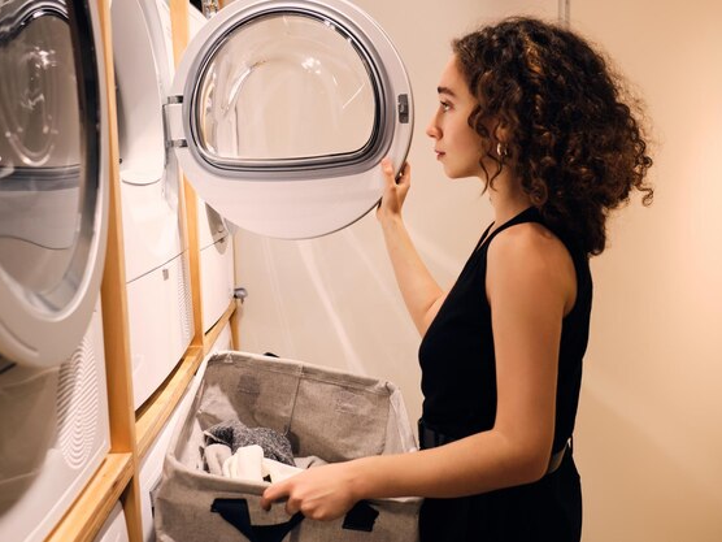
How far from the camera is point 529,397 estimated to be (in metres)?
0.82

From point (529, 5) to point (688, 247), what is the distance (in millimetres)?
1054

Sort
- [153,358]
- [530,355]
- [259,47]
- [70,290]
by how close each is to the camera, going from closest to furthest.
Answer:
[70,290], [530,355], [153,358], [259,47]

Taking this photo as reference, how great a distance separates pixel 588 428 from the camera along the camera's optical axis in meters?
2.30

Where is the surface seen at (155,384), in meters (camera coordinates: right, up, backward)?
(-0.42, -0.23, -1.22)

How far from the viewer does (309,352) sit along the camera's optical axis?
229 centimetres

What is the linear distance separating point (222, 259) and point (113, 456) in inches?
42.2

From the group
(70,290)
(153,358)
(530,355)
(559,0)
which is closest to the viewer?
(70,290)

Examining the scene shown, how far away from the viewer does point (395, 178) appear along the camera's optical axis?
4.35 feet

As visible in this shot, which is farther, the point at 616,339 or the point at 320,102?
the point at 616,339

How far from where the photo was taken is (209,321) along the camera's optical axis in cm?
175

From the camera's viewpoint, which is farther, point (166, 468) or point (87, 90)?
point (166, 468)

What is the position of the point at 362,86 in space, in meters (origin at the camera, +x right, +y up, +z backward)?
(0.00, 0.43, -1.39)

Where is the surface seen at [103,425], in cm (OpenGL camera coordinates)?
(-38, -23, -89)

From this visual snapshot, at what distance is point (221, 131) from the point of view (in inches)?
59.9

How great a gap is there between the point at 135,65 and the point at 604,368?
1.89 metres

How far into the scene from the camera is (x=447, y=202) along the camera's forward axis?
2.21 metres

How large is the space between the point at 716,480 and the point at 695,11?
1.75 m

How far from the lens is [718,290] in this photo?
224 centimetres

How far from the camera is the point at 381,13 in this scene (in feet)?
7.00

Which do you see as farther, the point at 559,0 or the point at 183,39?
the point at 559,0

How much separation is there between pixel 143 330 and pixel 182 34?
2.54ft

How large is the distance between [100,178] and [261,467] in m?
0.62
